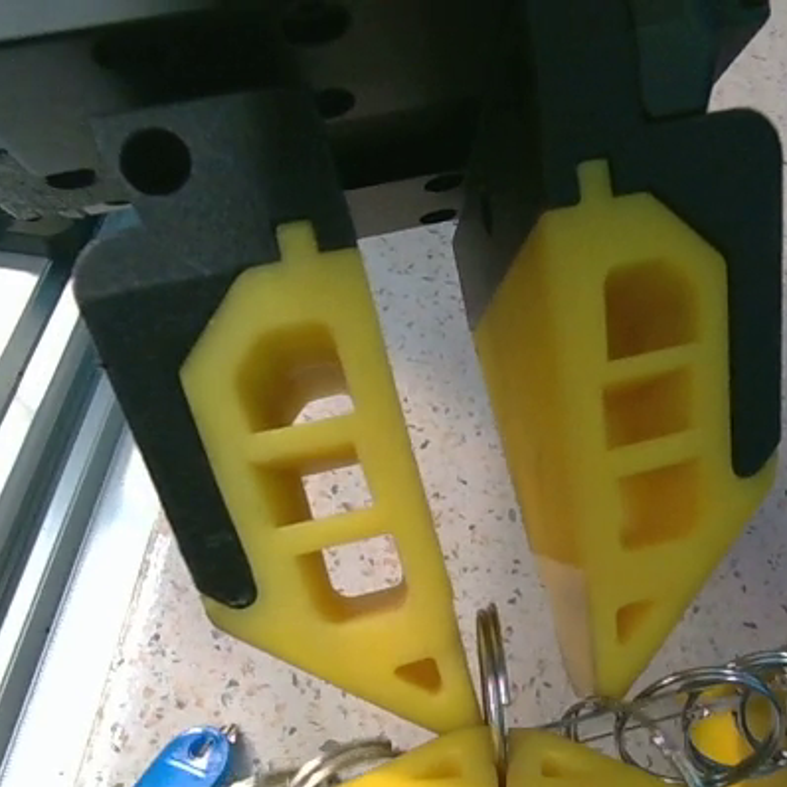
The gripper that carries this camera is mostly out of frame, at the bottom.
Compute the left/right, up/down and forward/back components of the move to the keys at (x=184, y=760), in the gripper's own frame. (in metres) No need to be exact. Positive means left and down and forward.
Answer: +0.08, +0.08, +0.08
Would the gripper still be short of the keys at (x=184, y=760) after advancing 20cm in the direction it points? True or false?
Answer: false
